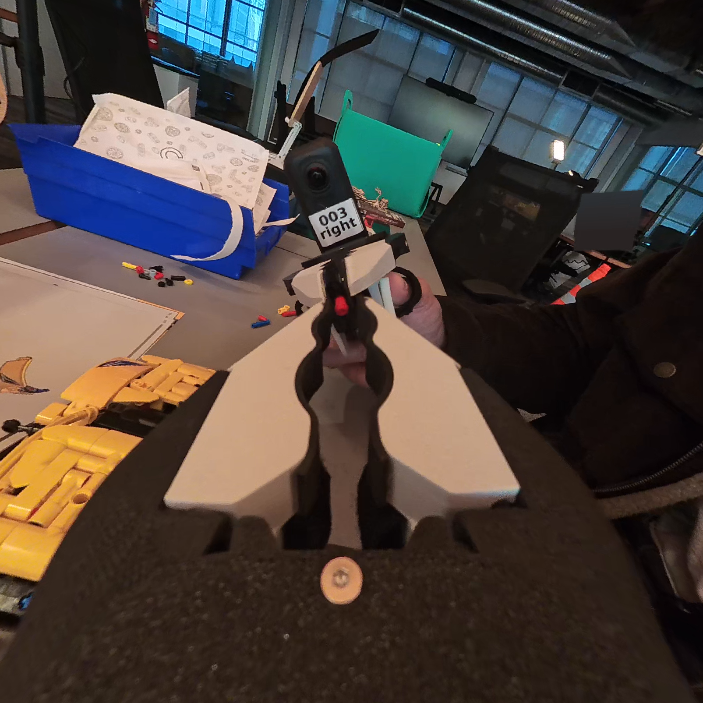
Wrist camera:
Query: what is distance of the blue bin at pixel (134, 196) to the camera
Answer in cm. Use a full sentence.
Result: From the lens, the blue bin at pixel (134, 196) is about 41.4 centimetres away.
Query: How distant is the blue bin at pixel (134, 196) from point (141, 480)? Answer in cm. Use a full sentence.
Result: A string stretched from point (141, 480) to the blue bin at pixel (134, 196) would measure 46.2 centimetres.
Query: Work out how far point (485, 293) is from the camera's viewpoint. Answer in cm. Use a full sentence.
Result: Relative to the camera, point (485, 293) sits at a depth of 88.3 centimetres.
Query: Please compare point (559, 45) and point (232, 232) and say which is nearer to the camera. Use a full sentence.
Result: Out of point (559, 45) and point (232, 232), closest to the camera is point (232, 232).
